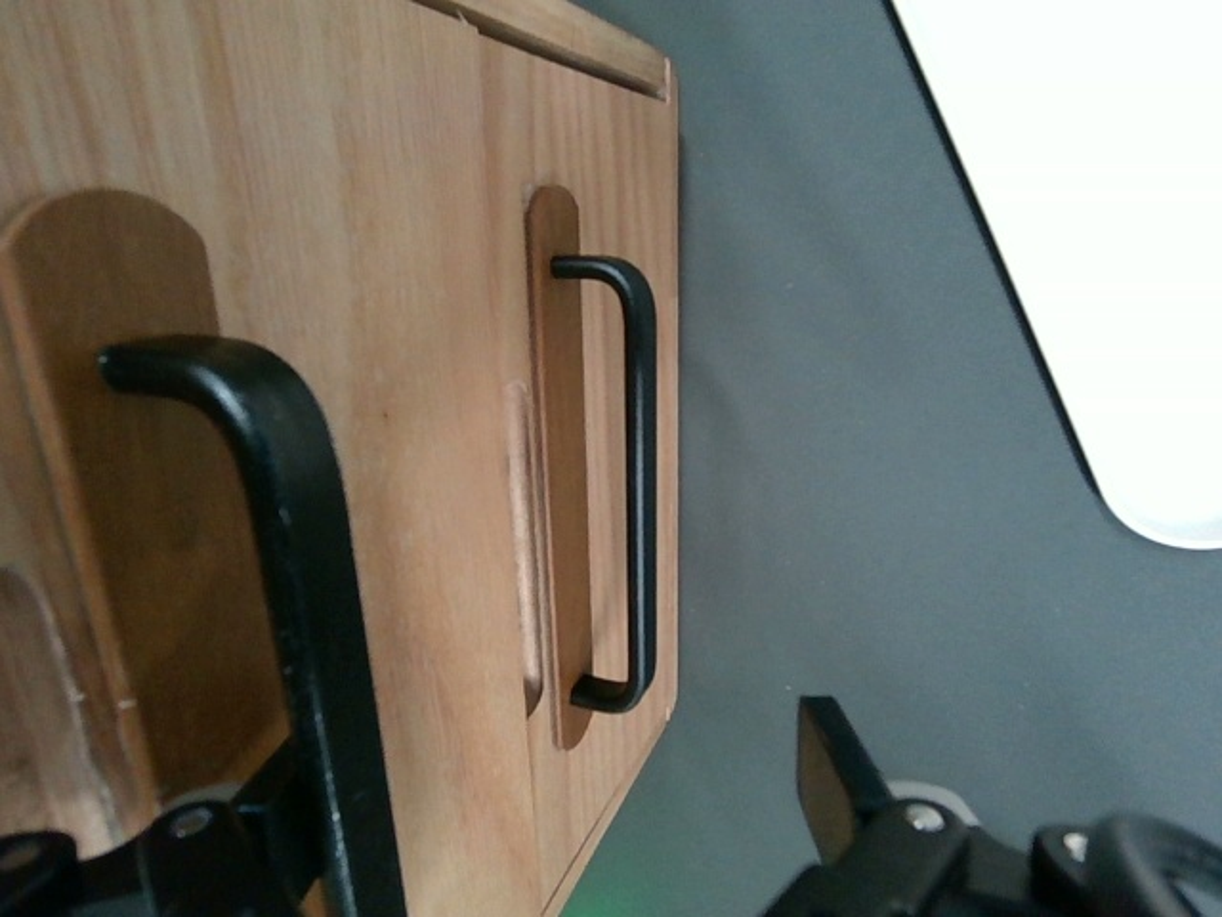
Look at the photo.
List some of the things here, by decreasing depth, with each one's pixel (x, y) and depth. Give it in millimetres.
white panel: [1087, 134]; 277 mm
wooden cabinet: [356, 180]; 159 mm

